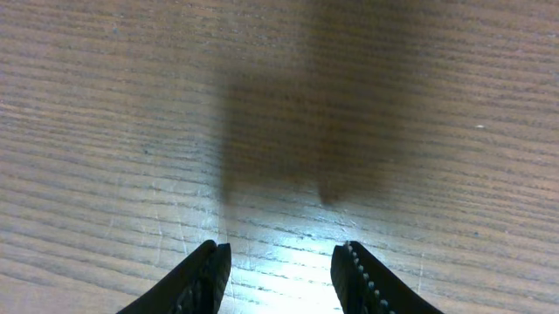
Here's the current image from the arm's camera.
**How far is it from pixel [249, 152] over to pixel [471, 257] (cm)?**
The estimated distance from pixel [471, 257] to pixel [249, 152] is 10.4 cm.

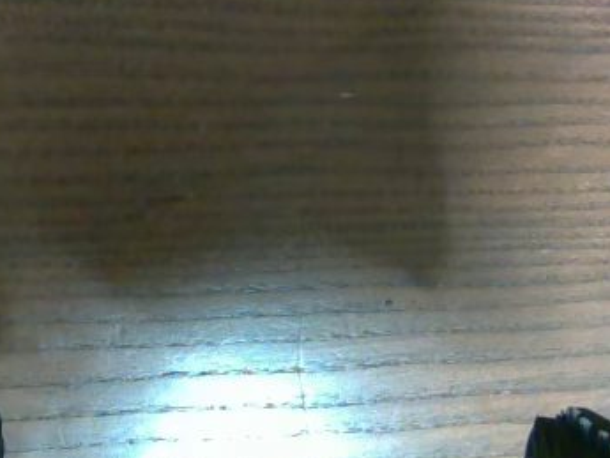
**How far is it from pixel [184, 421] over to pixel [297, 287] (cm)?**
The estimated distance from pixel [297, 287] to pixel [184, 421] is 3.7 cm.

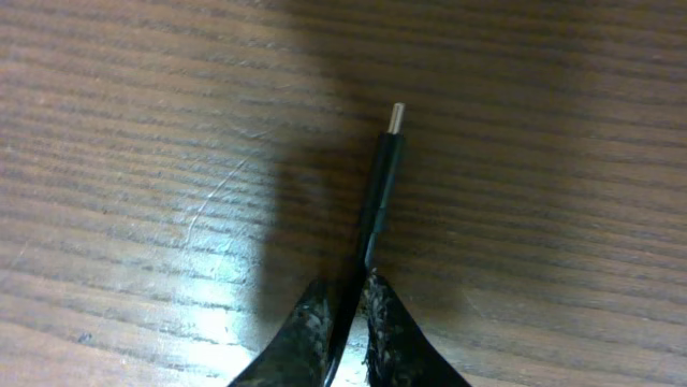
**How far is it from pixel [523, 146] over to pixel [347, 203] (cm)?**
The estimated distance from pixel [347, 203] to pixel [523, 146] is 4.8 cm.

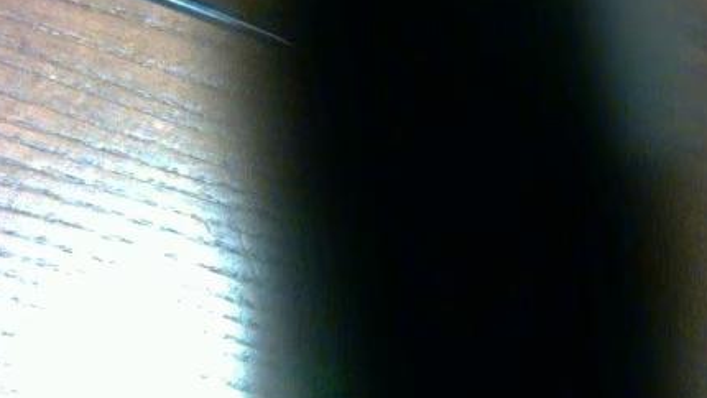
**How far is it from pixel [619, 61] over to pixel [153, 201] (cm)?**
The estimated distance from pixel [153, 201] to pixel [619, 61] is 8.5 cm.

